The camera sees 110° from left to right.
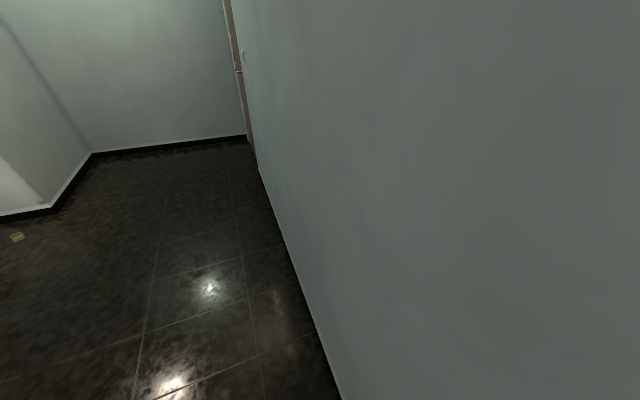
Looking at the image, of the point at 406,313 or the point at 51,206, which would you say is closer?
the point at 406,313

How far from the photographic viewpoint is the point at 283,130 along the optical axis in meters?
1.027

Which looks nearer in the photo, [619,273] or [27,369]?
[619,273]

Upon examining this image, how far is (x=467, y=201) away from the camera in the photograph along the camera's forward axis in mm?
254

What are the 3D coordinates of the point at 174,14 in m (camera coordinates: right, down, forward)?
(-1.482, -1.889, 2.299)

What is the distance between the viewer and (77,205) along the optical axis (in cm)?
212.8

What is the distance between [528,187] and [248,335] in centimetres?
150.8

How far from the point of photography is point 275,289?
1546mm

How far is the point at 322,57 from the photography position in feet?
1.666

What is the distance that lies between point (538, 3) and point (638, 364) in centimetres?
26.8

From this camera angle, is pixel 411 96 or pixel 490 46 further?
pixel 411 96

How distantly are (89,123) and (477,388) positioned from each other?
12.427 ft

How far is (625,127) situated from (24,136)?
3240 millimetres

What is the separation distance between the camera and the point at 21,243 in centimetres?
177.4

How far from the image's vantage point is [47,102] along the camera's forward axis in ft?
7.336

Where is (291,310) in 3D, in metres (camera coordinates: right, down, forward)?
(-0.182, 0.705, 1.440)

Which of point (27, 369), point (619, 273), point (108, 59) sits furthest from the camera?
point (108, 59)

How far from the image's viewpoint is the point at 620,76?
0.139 metres

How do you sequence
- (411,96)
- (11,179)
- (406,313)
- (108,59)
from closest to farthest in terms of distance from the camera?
1. (411,96)
2. (406,313)
3. (11,179)
4. (108,59)

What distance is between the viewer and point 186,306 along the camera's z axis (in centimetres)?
143.9

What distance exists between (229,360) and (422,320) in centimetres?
126.7

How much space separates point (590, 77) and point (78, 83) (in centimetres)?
363.7

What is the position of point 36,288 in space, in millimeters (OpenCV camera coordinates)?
(-1882, 588, 1499)
